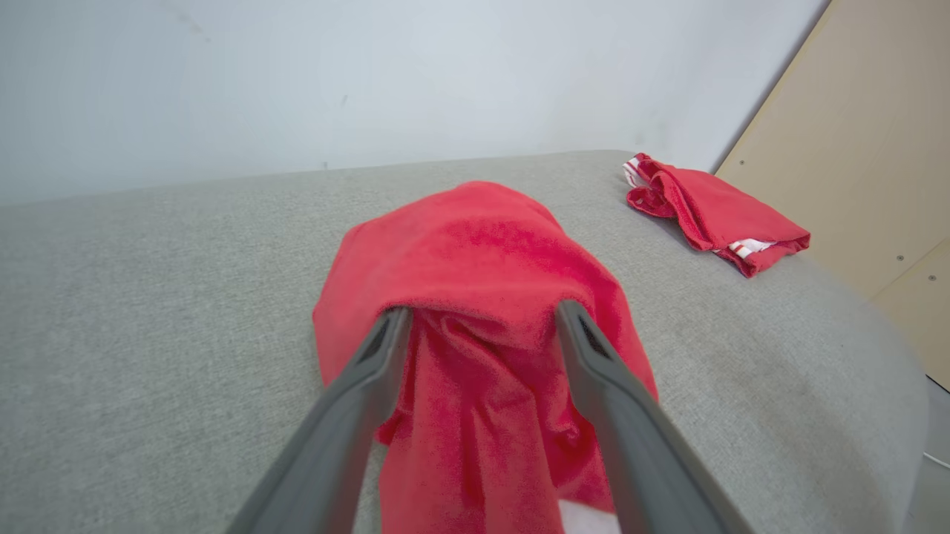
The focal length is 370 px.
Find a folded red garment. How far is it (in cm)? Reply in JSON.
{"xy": [713, 211], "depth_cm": 37.5}
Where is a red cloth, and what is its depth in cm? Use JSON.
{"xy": [476, 238], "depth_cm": 11.6}
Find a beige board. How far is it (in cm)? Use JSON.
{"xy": [853, 149], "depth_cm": 90.8}
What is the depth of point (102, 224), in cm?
22.2
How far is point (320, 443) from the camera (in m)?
0.062
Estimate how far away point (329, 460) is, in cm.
6.1
